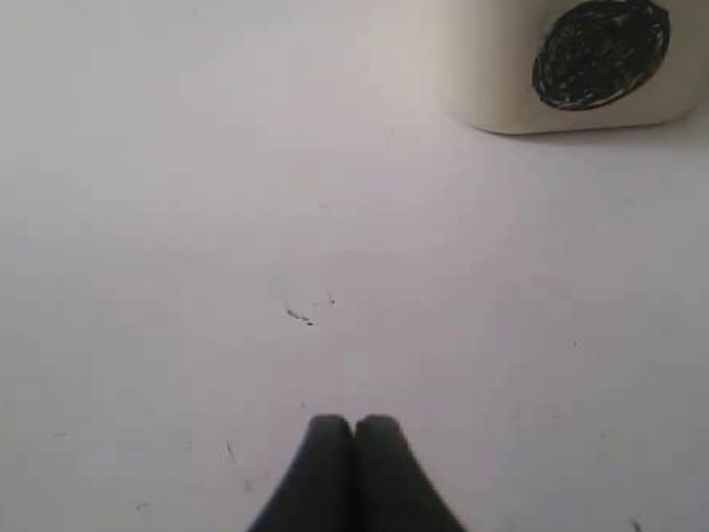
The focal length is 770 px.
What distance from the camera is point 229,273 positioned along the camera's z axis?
333mm

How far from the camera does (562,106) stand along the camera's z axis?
389 millimetres

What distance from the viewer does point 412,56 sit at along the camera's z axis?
0.471 m

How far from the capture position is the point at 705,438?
10.67 inches

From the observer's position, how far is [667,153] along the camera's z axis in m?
0.402

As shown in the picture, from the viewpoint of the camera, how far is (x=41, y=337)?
12.00 inches

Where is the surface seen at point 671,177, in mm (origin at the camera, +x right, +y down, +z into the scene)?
(156, -43, 387)

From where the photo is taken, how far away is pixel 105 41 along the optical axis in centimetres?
49.6

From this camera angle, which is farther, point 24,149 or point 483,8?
point 24,149

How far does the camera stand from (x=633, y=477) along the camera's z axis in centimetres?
25.9

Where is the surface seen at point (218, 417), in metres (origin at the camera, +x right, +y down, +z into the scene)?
(-0.048, 0.054, 0.275)

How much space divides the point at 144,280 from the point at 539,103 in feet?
0.683

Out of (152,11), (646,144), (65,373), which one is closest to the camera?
(65,373)

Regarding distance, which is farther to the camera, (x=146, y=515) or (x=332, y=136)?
(x=332, y=136)

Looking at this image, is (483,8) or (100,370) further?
(483,8)

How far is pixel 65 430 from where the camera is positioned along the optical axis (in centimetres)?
27.1

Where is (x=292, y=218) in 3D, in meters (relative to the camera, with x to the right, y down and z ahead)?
(-0.029, -0.022, 0.362)

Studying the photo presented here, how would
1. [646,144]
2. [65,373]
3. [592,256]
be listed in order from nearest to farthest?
[65,373] → [592,256] → [646,144]

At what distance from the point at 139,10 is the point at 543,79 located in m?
0.295

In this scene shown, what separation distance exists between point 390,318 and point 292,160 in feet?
0.402

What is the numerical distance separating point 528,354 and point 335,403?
7.8 centimetres

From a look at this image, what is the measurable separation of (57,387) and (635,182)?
10.97 inches

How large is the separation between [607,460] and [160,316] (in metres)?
0.177
